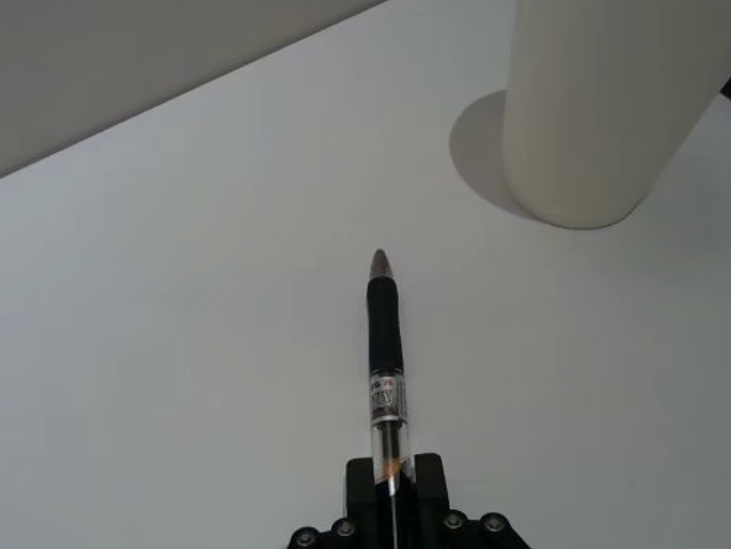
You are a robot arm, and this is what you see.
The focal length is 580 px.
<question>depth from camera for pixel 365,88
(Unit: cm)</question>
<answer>29.6</answer>
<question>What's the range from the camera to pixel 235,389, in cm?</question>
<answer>20.0</answer>
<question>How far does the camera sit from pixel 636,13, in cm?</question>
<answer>15.7</answer>
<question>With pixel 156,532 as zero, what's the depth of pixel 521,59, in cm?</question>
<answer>2.9</answer>
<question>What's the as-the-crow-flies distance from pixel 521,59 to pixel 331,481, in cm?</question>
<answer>15.7</answer>
